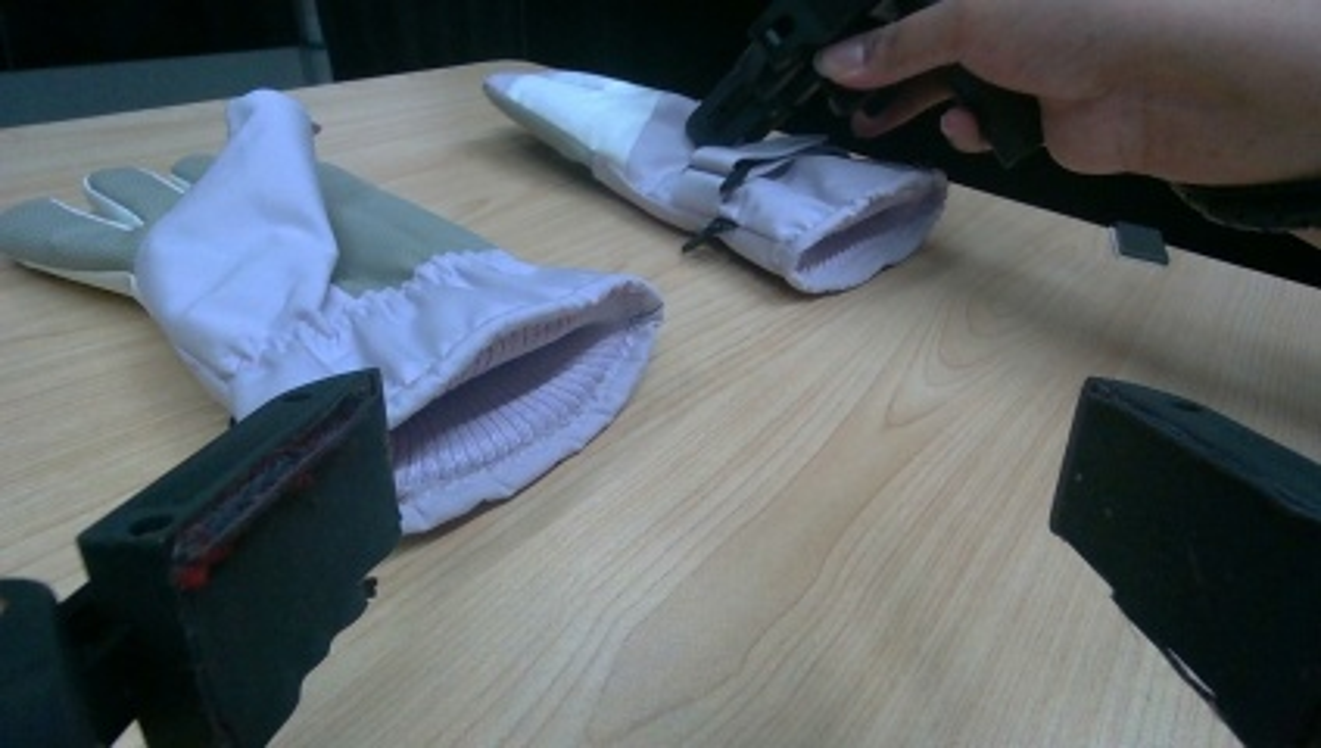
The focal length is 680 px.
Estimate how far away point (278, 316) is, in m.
0.18
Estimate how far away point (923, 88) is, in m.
0.27
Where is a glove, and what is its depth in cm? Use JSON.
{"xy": [824, 213], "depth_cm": 26.3}
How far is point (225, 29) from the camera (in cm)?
138.6
